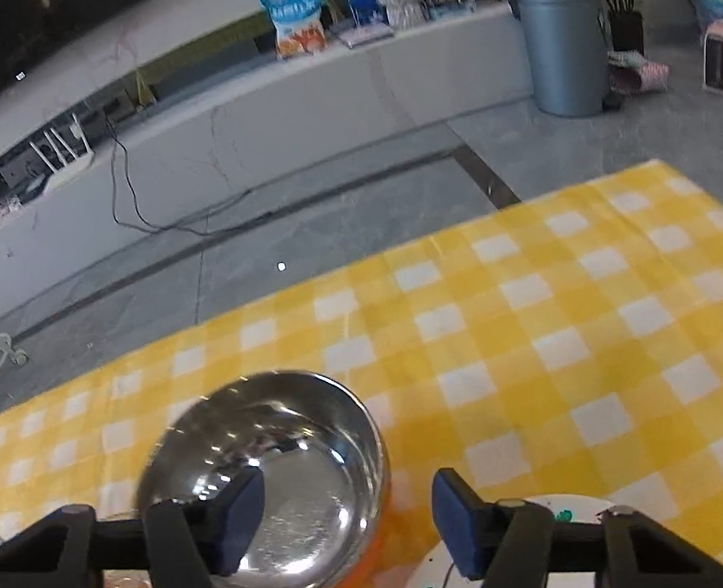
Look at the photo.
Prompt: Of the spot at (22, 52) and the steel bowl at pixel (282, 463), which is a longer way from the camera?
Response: Of the spot at (22, 52) and the steel bowl at pixel (282, 463), the one sitting further away is the spot at (22, 52).

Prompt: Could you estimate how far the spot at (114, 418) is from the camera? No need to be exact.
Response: The estimated depth of the spot at (114, 418) from the camera is 0.4 metres.

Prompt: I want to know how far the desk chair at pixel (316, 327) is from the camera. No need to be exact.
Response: I can't tell, because I don't see any desk chair.

